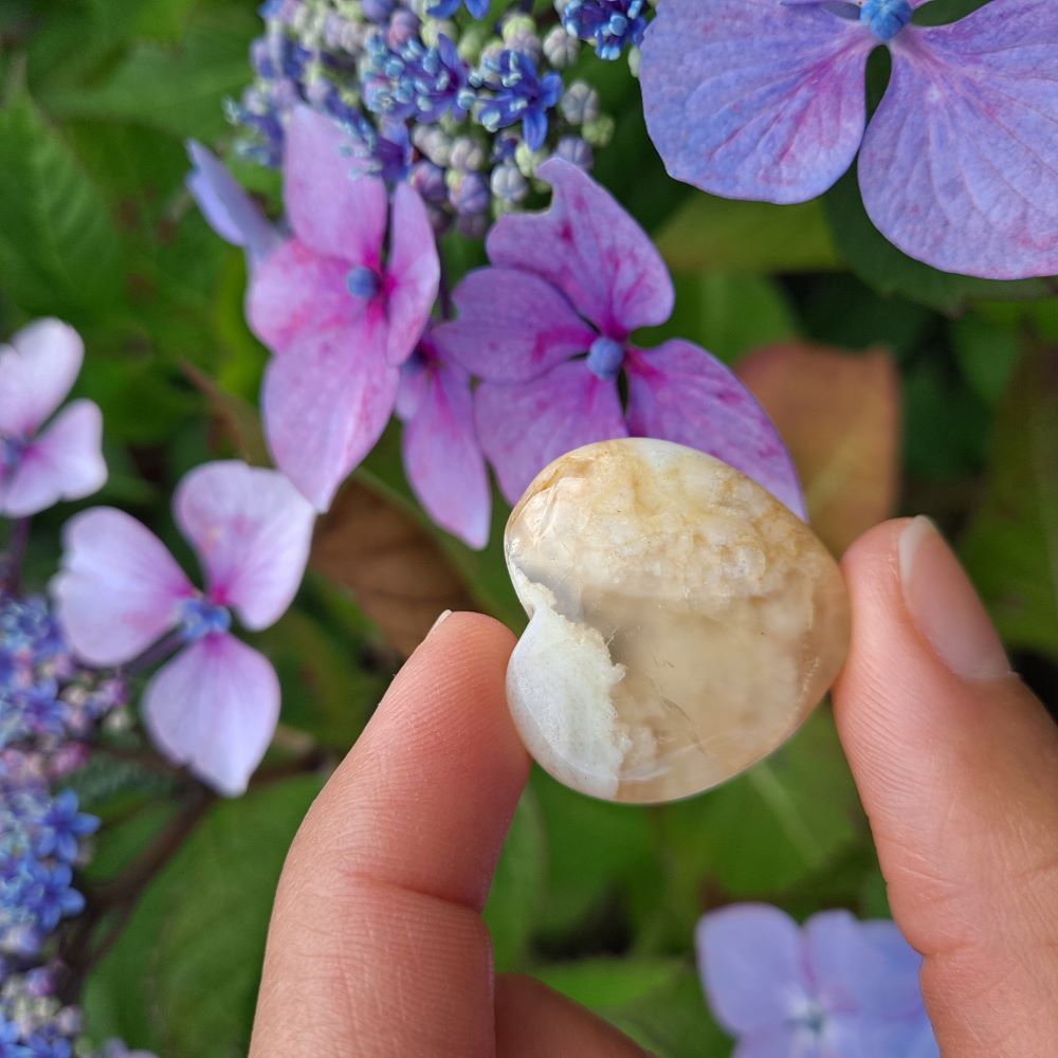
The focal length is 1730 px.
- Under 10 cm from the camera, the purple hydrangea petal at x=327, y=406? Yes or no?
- No.
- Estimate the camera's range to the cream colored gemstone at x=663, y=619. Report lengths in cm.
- 14.7 cm.
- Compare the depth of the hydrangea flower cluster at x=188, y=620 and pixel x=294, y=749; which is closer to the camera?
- The hydrangea flower cluster at x=188, y=620.
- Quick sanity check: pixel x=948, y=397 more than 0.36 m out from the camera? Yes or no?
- No.
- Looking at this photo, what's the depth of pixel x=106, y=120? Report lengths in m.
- 0.210 m.
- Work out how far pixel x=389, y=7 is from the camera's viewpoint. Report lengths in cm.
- 15.4 cm.
